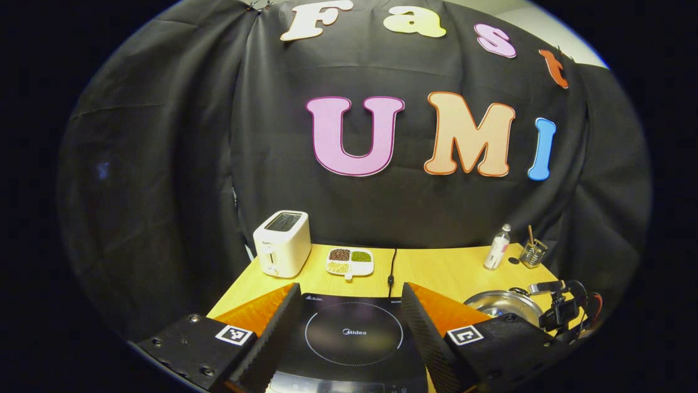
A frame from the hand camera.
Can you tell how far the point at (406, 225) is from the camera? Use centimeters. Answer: 69.0 cm
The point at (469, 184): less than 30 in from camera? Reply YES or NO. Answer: YES
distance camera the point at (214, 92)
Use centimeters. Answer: 55.6 cm
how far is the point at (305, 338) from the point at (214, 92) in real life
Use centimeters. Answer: 92.4 cm
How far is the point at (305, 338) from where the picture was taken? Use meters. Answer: 0.289 m
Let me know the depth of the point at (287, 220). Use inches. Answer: 24.8 in
